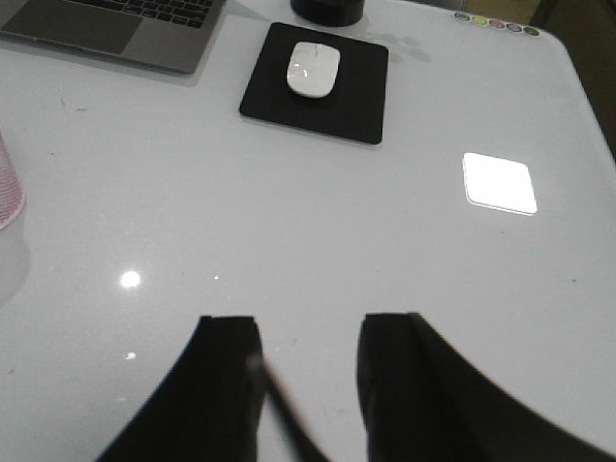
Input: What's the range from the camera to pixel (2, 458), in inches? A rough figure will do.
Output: Roughly 13 in.
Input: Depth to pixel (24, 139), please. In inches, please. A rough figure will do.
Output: Roughly 19 in.
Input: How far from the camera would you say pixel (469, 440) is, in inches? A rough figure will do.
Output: Roughly 3 in.
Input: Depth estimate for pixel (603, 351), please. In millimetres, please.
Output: Roughly 449 mm.
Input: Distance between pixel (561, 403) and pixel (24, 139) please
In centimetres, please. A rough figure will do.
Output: Roughly 53 cm.
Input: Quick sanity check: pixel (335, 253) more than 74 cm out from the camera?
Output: No.
